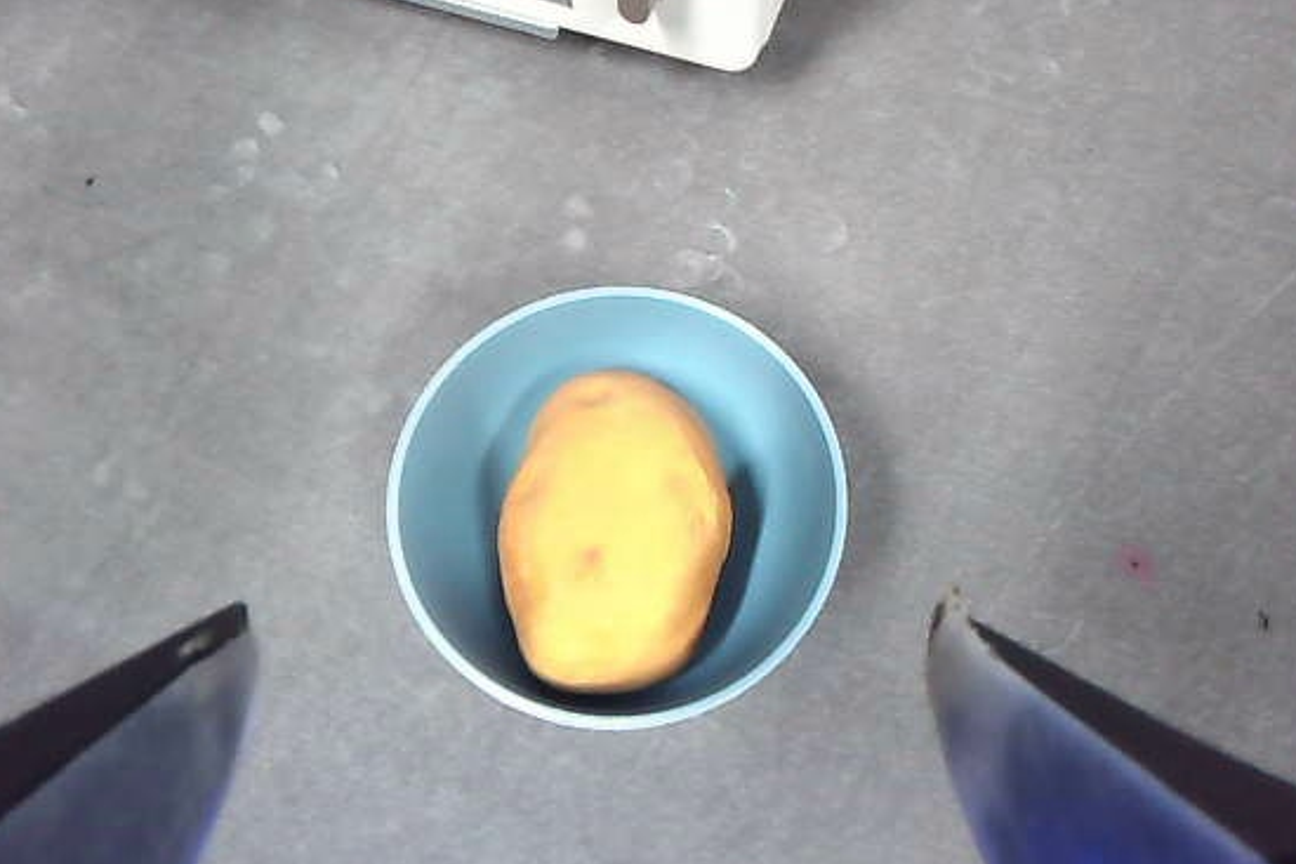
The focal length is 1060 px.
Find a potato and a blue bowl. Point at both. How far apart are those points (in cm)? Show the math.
Potato: pixel (616, 528), depth: about 27.3 cm
Blue bowl: pixel (439, 549), depth: about 29.5 cm
Gap in the image plane: about 4.9 cm
Depth gap = 29.5 - 27.3 = 2.2 cm
Distance = sqrt(gap in the image plane^2 + depth gap^2) = sqrt(4.9^2 + 2.2^2) = 5.4 cm
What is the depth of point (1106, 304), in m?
0.34
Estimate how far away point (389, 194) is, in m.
0.38
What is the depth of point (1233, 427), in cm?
32.8
